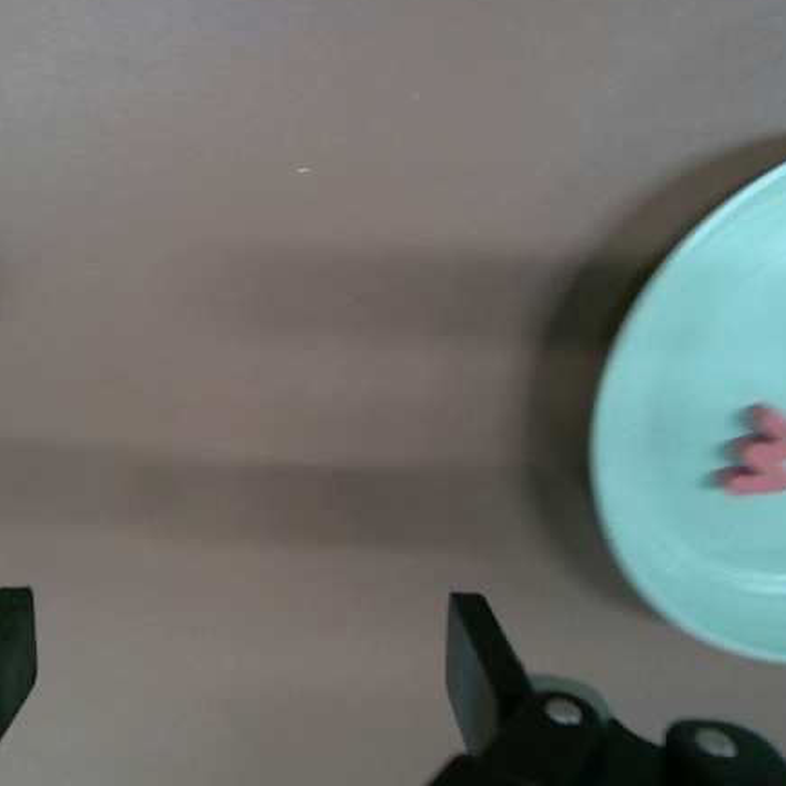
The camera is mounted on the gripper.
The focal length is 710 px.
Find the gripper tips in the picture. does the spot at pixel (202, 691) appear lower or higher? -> lower
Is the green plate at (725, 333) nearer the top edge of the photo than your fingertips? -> yes
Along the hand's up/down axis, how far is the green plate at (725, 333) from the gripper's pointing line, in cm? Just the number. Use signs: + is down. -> -5.7
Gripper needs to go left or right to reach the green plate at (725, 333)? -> right
